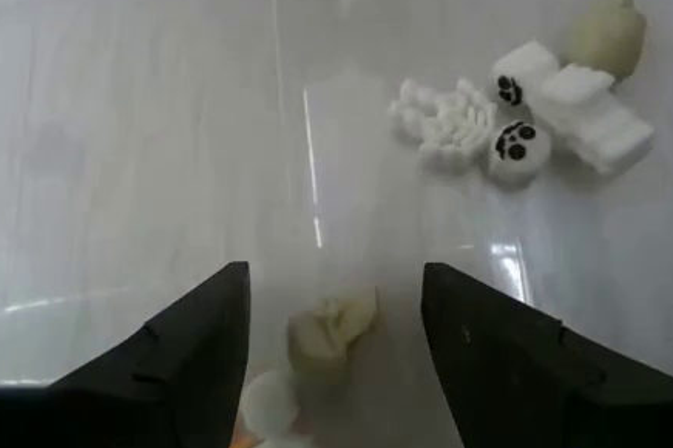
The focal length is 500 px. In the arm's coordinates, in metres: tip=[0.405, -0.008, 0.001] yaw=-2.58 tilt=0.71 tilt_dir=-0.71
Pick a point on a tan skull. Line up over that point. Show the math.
Tan skull: at (332, 332)
Spot straight below the gripper: (342, 287)
Error right in the image ≈ -0.002 m
Error up in the image ≈ -0.011 m
Image right, in the arm's axes = (cos(yaw), sin(yaw)) = (cos(-2.58), sin(-2.58)) = (-0.846, -0.533)
Image up, in the arm's axes = (-sin(yaw), cos(yaw)) = (0.533, -0.846)
Move = error right · image right + error up · image up = -0.002 · (-0.846, -0.533) + (-0.011) · (0.533, -0.846) = (-0.004, 0.010) m
Target = tip + move = (0.405, -0.008) + (-0.004, 0.010) = (0.401, 0.002) m
Distance to move = √((-0.004)² + 0.010²) = 0.011 m
Lined up before the move (within 0.02 m)? 0.011 < 0.02, so yes
